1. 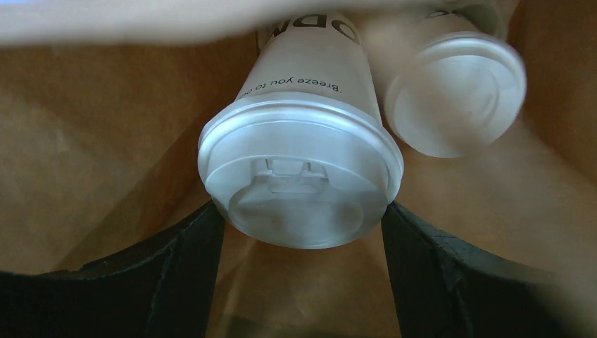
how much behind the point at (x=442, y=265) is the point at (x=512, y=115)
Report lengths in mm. Around 110 millimeters, I think.
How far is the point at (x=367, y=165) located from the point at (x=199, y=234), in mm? Close to 66 millimeters.
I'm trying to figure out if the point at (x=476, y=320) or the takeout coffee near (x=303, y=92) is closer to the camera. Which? The point at (x=476, y=320), by the look of it.
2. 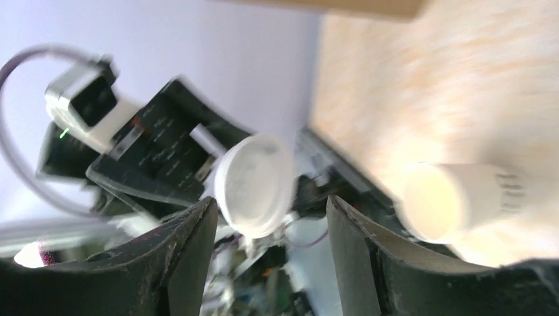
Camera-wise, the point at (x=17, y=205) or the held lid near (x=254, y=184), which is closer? The held lid near (x=254, y=184), it seems.
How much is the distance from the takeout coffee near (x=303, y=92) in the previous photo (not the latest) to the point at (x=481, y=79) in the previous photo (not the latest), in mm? Around 133 millimeters.
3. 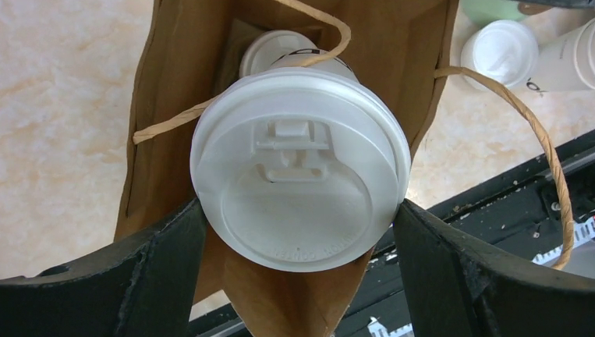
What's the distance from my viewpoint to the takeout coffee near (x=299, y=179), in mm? Maybe 122 millimeters.
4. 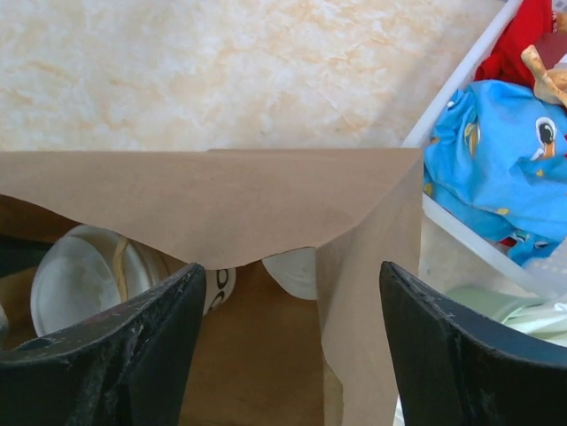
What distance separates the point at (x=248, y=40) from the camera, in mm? About 532 millimeters.
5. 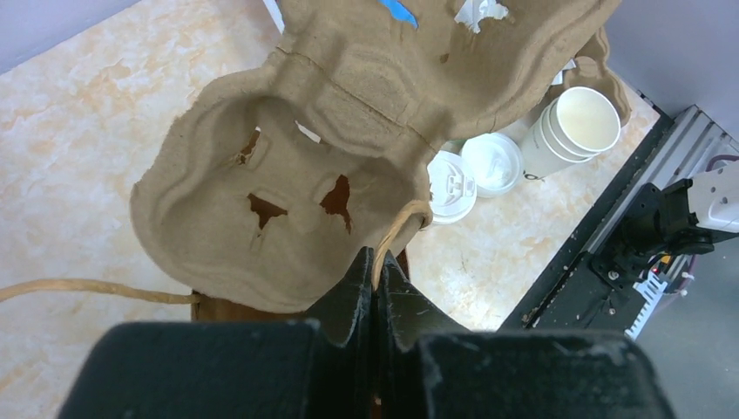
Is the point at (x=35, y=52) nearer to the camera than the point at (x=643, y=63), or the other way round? The point at (x=35, y=52) is closer.
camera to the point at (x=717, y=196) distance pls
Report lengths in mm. It's roughly 419 millimeters from the lens.
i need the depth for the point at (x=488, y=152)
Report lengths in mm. That's 547 millimeters.
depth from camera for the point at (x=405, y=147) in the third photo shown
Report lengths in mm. It's roughly 122 millimeters from the lens.
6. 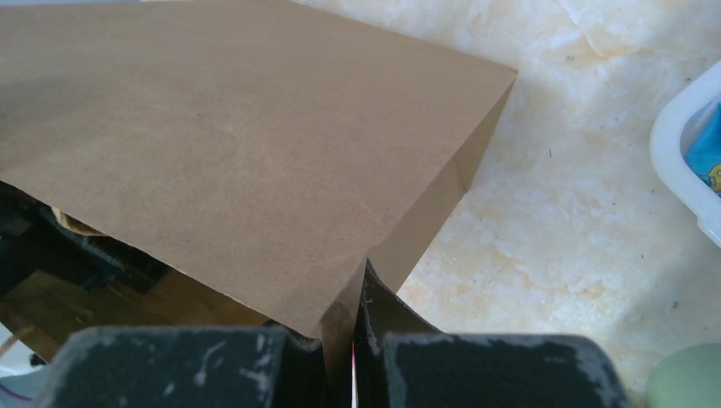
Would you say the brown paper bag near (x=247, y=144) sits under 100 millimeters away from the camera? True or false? false
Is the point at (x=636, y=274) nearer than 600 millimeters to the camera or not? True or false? true
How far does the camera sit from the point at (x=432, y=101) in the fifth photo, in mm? 138 millimeters or so.
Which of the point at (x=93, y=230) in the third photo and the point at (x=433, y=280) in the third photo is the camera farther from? The point at (x=93, y=230) in the third photo, by depth.
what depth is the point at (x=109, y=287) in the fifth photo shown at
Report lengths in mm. The point at (x=109, y=287) in the fifth photo shown sits about 440 millimeters away.
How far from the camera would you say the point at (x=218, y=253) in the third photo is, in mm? 183 millimeters or so.
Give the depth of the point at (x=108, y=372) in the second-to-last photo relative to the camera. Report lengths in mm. It's 32 millimeters away.
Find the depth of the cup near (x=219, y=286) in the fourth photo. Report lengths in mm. Around 287 millimeters.
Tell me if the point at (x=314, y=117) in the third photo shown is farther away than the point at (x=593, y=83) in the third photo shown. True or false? false
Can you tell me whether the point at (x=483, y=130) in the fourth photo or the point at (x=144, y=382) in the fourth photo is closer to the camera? The point at (x=144, y=382) in the fourth photo is closer.
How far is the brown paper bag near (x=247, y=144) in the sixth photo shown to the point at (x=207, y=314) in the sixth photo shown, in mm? My estimate is 115 millimeters.
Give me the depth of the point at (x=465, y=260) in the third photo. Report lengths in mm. The depth is 84 millimeters.
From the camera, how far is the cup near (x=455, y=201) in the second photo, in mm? Looks like 279 millimeters.
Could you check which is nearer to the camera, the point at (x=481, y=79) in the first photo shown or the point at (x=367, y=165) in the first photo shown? The point at (x=367, y=165) in the first photo shown, by the look of it.
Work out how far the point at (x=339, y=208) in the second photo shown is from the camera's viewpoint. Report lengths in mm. About 125 millimeters.
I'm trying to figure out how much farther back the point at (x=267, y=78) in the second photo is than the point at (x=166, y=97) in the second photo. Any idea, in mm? It's 526 millimeters farther away.
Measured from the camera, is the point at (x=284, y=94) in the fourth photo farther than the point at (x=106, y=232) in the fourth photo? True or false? true
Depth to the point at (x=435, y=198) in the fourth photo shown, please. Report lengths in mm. 452 millimeters, roughly.
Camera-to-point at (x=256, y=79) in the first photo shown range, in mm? Roughly 132 millimeters from the viewpoint.
